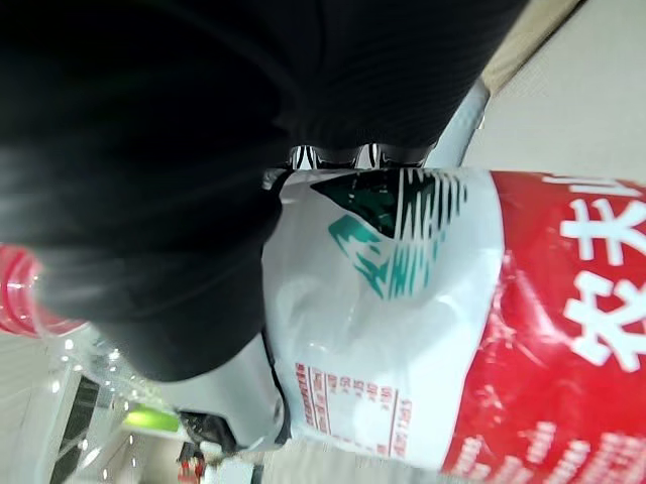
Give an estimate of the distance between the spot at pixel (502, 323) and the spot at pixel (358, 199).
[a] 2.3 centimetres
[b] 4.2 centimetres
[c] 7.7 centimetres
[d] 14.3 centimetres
[b] 4.2 centimetres
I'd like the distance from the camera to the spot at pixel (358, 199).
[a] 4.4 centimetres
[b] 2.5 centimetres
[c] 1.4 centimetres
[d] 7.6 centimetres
[d] 7.6 centimetres
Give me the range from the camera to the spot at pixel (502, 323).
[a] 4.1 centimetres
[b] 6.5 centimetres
[b] 6.5 centimetres
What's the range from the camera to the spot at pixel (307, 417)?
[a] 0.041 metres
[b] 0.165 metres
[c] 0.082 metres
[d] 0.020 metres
[c] 0.082 metres
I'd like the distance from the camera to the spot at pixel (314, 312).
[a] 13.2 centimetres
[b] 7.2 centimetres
[b] 7.2 centimetres
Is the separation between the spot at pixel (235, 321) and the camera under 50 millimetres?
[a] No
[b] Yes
[a] No
